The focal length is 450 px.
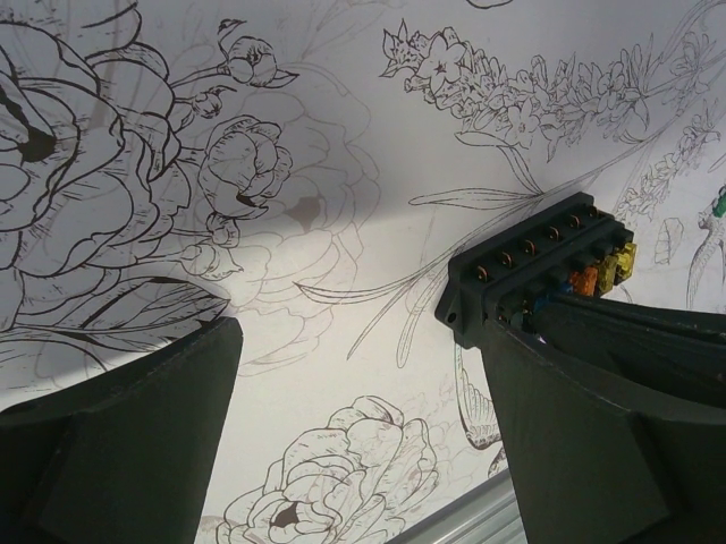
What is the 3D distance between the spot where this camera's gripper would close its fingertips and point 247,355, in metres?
0.043

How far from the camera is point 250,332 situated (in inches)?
6.46

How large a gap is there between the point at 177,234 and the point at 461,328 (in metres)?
0.141

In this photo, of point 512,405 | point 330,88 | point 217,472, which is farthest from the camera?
point 217,472

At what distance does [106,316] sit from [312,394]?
0.296ft

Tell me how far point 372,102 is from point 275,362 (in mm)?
104

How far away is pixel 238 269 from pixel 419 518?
0.739 ft

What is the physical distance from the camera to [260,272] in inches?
6.16

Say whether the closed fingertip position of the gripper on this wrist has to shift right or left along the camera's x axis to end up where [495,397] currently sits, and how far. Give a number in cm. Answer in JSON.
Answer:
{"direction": "right", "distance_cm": 4.7}

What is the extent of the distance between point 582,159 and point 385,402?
160 millimetres

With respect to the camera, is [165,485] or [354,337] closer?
[165,485]

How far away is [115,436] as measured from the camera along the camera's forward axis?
0.078 metres

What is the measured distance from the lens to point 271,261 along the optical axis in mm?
157

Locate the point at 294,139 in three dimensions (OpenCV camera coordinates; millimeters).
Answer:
(-22, -43, 144)

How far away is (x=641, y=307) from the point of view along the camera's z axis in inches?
6.68

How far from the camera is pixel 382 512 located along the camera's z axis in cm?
26.1

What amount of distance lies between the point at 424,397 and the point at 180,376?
0.159m

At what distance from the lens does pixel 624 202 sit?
0.867ft

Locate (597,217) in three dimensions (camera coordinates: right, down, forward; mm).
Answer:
(116, -28, 219)

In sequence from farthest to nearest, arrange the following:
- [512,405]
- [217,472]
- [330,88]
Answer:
1. [217,472]
2. [330,88]
3. [512,405]

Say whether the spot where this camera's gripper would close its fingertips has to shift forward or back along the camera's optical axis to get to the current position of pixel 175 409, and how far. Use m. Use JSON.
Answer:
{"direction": "back", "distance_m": 0.048}

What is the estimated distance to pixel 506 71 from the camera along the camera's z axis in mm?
178

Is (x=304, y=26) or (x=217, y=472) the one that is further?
(x=217, y=472)

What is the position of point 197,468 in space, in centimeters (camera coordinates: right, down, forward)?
(-4.3, 5.0, 11.4)

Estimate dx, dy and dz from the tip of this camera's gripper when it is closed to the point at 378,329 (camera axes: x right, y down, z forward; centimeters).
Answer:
(1.3, 0.7, 4.9)

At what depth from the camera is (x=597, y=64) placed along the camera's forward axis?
8.05 inches

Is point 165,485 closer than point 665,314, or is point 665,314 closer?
point 165,485
